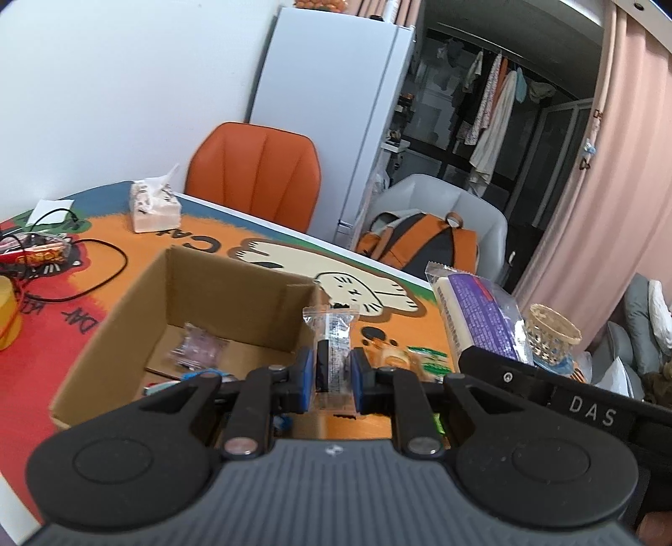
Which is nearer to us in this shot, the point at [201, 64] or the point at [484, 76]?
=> point at [201, 64]
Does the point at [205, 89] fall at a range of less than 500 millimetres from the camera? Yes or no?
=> no
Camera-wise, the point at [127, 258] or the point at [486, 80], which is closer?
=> point at [127, 258]
